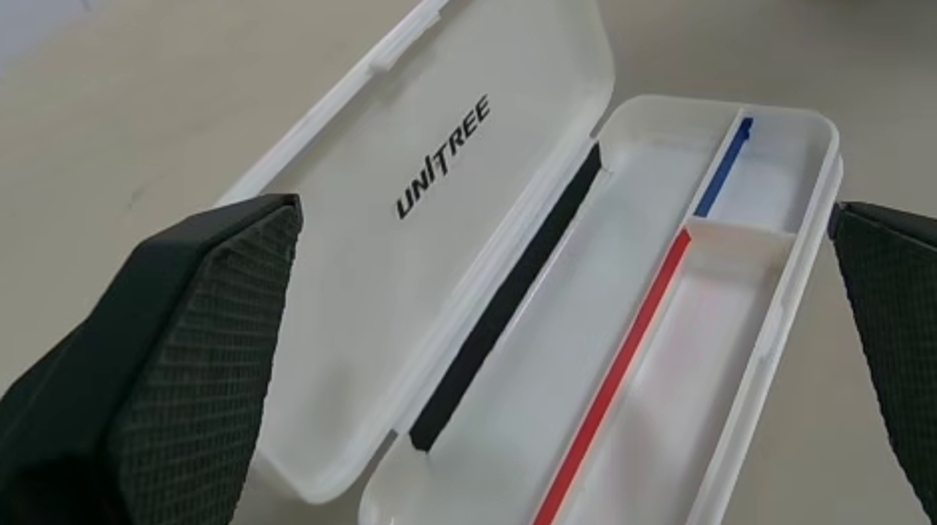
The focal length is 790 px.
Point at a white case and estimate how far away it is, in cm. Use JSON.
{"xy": [660, 306], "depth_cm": 23.8}
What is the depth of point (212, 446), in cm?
7.2
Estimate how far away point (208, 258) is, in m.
0.074
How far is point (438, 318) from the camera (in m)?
0.239
